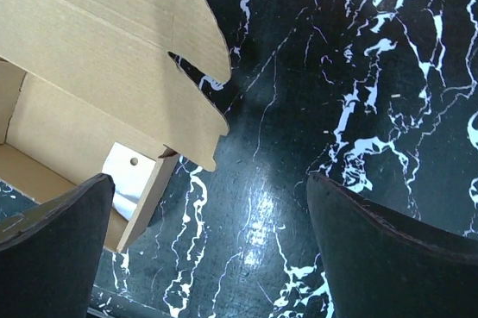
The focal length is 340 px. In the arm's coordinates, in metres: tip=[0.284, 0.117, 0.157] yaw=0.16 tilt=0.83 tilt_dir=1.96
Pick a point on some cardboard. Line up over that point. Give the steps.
Cardboard: at (79, 14)
Where the gripper would land: (253, 149)
Offset right in the image ≈ -0.083 m
Offset up in the image ≈ 0.088 m
Image right, in the arm's axes = (cos(yaw), sin(yaw)) = (cos(0.16), sin(0.16)) = (0.987, 0.159)
Image up, in the arm's axes = (-sin(yaw), cos(yaw)) = (-0.159, 0.987)
Move = offset right × image right + offset up × image up = -0.083 × (0.987, 0.159) + 0.088 × (-0.159, 0.987) = (-0.096, 0.074) m
Target = tip + move = (0.284, 0.117) + (-0.096, 0.074) = (0.188, 0.191) m
Distance to move = √((-0.096)² + 0.074²) = 0.121 m
Lined up before the move (within 0.02 m)? 0.121 ≥ 0.02, so no
